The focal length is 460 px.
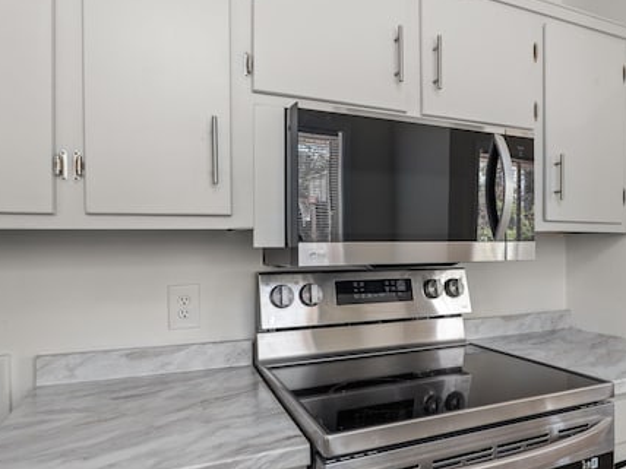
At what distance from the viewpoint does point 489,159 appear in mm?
1322

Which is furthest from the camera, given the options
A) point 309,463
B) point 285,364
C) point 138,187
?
point 285,364

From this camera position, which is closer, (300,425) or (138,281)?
(300,425)

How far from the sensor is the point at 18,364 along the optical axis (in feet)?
4.40

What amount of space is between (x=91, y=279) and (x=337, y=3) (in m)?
1.06

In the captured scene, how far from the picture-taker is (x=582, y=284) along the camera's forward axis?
77.3 inches

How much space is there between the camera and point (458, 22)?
1463 millimetres

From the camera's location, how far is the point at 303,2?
1301 millimetres

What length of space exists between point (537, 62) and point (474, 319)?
3.25 ft

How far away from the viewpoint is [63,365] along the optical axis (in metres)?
1.35

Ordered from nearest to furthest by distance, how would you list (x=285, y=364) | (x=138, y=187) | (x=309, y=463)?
(x=309, y=463) < (x=138, y=187) < (x=285, y=364)

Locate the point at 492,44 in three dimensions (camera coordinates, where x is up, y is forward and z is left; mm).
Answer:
(635, 1512, -602)

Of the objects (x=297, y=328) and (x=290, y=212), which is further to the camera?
(x=297, y=328)

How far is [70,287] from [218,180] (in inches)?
21.7

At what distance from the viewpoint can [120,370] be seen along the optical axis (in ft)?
4.57

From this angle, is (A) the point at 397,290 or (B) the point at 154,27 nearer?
(B) the point at 154,27

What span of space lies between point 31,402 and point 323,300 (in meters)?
0.80

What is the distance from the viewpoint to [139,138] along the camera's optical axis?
1178 millimetres

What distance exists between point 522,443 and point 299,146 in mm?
891

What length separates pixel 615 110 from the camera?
5.61 feet

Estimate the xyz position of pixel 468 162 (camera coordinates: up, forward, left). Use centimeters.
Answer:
(21, 131, -45)

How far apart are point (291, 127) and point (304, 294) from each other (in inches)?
21.1

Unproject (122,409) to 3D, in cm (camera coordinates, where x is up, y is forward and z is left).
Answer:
(-41, 114, 44)
